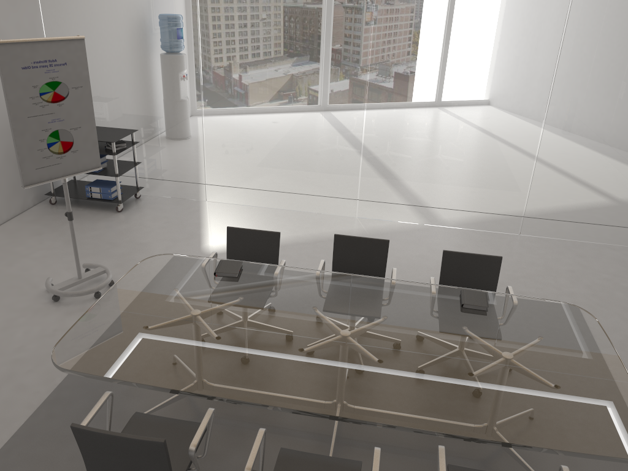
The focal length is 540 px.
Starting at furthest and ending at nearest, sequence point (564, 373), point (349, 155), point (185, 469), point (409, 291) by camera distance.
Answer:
point (349, 155) > point (409, 291) > point (564, 373) > point (185, 469)

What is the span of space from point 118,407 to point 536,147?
4.77 m

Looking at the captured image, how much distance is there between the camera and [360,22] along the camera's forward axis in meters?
5.61

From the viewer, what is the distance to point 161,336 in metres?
3.01

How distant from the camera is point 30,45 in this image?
3857 mm

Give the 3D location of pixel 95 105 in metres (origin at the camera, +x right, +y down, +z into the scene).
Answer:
(-2.61, -1.55, 6.51)

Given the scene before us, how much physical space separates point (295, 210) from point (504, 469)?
13.3 ft

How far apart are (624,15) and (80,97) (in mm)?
4966

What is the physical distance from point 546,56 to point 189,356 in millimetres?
4618

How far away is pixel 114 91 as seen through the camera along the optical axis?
6.39 meters

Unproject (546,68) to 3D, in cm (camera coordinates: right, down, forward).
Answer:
(234, -168, 548)

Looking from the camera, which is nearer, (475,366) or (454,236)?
(475,366)

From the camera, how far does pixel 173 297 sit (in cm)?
338

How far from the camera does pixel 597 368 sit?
115 inches

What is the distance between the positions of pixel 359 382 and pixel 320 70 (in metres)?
4.03

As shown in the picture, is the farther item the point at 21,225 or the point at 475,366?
the point at 21,225

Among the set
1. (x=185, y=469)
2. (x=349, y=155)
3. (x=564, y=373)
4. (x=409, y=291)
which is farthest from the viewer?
(x=349, y=155)

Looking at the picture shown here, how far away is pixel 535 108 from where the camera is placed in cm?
565

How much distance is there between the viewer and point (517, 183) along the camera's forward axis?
6004mm

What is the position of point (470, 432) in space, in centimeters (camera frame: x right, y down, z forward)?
(71, 89, 246)

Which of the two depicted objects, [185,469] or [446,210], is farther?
[446,210]

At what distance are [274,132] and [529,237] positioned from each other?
3.15 meters

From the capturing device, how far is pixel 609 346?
311 cm
